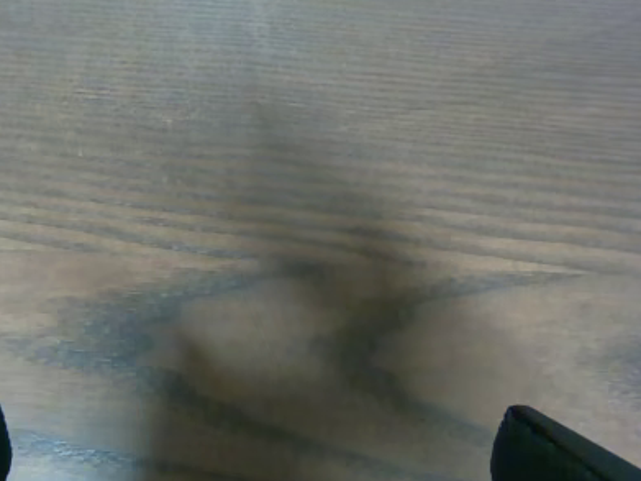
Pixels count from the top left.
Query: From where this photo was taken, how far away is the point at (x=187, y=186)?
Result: 22.1 cm
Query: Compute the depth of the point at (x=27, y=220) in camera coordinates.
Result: 20.4 cm
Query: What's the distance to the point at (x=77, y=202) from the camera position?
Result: 21.0 cm
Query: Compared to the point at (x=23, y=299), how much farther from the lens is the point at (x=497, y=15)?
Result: 9.7 cm
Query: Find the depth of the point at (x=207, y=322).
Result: 19.9 cm
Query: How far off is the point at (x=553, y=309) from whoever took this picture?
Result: 22.4 cm
